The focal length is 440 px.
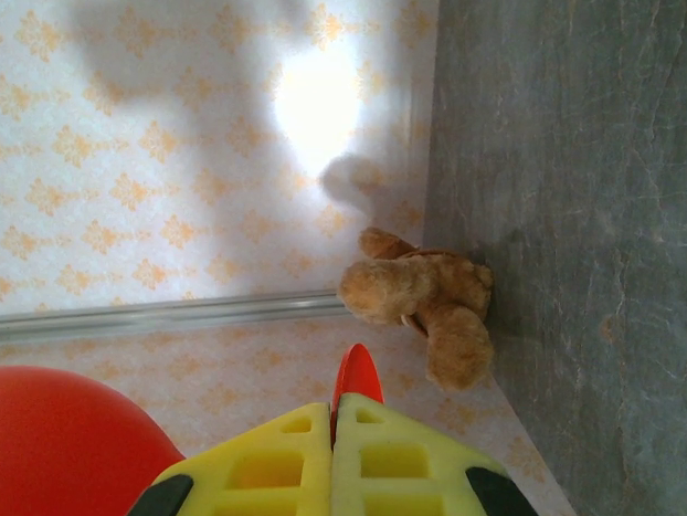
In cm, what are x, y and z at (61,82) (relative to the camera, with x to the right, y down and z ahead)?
(-38.3, -23.8, 57.7)

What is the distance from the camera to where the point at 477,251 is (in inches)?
20.66

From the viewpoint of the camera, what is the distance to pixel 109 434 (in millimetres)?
127

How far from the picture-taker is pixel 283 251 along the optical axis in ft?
2.401

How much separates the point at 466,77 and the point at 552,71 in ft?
0.595

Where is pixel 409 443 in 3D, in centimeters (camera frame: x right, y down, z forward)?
(1.1, 3.0, 7.1)

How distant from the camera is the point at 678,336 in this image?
0.823ft

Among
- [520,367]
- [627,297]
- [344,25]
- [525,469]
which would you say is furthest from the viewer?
[344,25]

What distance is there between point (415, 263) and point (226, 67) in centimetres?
38.4

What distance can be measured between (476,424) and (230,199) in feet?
1.566

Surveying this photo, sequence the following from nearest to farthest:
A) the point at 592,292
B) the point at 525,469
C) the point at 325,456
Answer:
the point at 325,456, the point at 592,292, the point at 525,469

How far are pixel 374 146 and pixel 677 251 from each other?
1.560ft

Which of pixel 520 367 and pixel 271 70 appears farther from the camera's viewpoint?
pixel 271 70

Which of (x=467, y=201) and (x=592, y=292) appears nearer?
(x=592, y=292)

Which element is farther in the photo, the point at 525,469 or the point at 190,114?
the point at 190,114

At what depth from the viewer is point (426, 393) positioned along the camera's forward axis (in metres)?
0.594

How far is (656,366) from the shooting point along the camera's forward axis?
0.268m

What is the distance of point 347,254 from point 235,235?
0.190 metres

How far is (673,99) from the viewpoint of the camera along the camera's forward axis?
24.2 centimetres

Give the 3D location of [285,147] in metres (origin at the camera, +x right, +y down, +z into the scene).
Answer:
(-0.088, -0.167, 0.655)

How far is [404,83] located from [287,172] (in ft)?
0.714

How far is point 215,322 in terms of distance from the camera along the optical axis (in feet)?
2.419

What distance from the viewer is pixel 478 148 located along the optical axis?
499 mm
